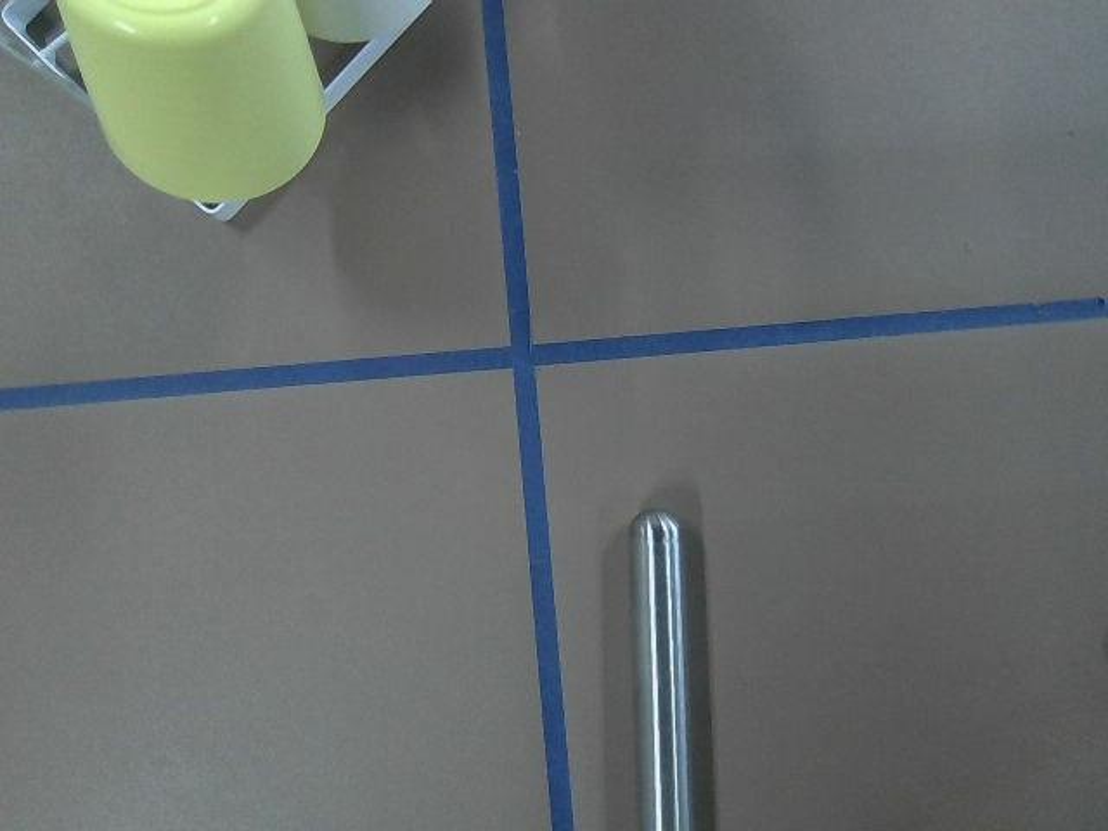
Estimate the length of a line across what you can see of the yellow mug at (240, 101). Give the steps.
Real span ≈ 7.1 cm
Opposite edges: (92, 101), (322, 101)
Span in pixels = 322 - 92 = 230 px
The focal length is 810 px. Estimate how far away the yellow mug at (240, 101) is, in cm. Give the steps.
Depth = focal length * real span / span in pixels = 810 * 7.1 / 230 = 25.0 cm
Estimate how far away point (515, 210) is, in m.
0.363
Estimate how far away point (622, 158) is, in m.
0.363
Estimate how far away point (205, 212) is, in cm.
36.3
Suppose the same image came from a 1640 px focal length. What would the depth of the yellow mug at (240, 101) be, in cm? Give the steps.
Depth = focal length * real span / span in pixels = 1640 * 7.1 / 230 = 50.6 cm
